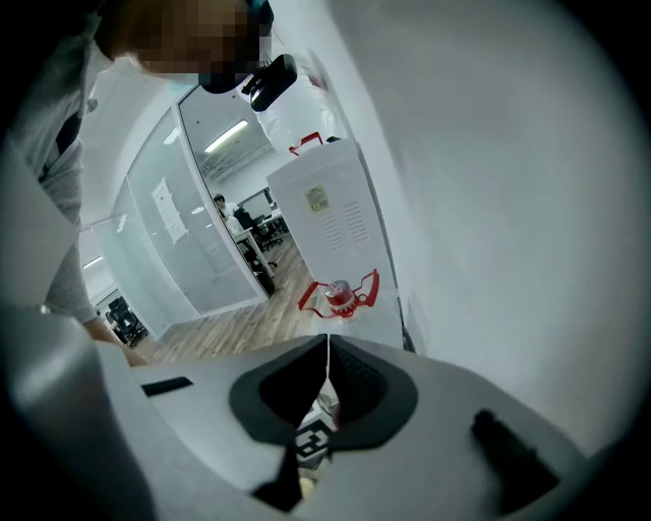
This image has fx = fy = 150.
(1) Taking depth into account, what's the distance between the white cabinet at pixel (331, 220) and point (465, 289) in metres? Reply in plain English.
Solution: The actual distance between the white cabinet at pixel (331, 220) and point (465, 289) is close to 0.379 metres.
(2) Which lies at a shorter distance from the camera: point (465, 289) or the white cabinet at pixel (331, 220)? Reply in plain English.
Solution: Of point (465, 289) and the white cabinet at pixel (331, 220), nearest the camera position is point (465, 289).
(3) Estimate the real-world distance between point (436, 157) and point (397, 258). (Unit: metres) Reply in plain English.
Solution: Between point (436, 157) and point (397, 258), the distance is 0.348 metres.
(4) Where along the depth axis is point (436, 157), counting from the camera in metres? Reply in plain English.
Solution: The range from the camera to point (436, 157) is 0.112 metres.
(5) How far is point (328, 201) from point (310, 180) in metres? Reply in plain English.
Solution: The 3D distance between point (328, 201) and point (310, 180) comes to 0.078 metres.
